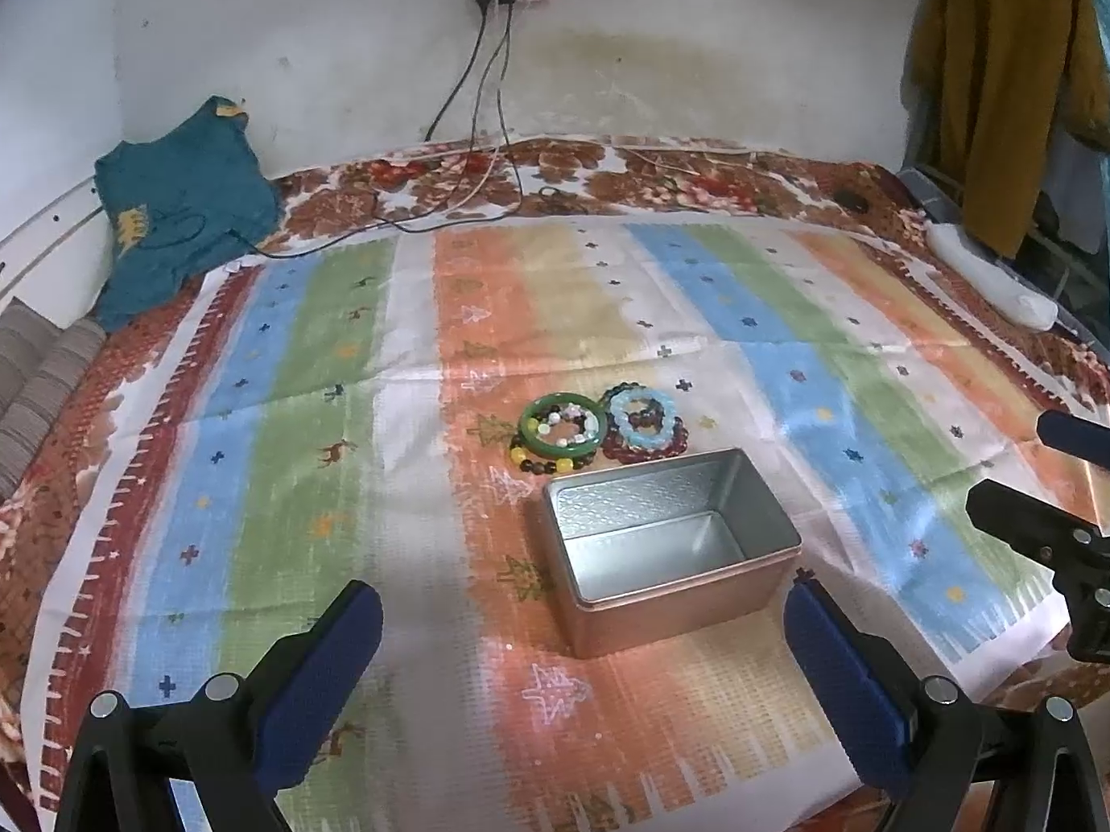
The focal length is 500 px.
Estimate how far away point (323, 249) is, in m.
0.681
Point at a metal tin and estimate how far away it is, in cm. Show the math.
Location: (666, 548)
Edge pixels: (655, 462), (692, 629)
Apparent span = sqrt((692 - 655)**2 + (629 - 462)**2) = 171 px
Physical span ~ 11.1 cm
Depth = focal length * physical span / apparent span = 500 * 11.1 / 171 = 32.5 cm
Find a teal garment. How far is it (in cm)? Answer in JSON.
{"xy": [196, 195], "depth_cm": 64.3}
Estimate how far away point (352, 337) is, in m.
0.508
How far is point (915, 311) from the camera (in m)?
0.691
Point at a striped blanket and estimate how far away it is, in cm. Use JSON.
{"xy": [317, 431], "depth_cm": 39.9}
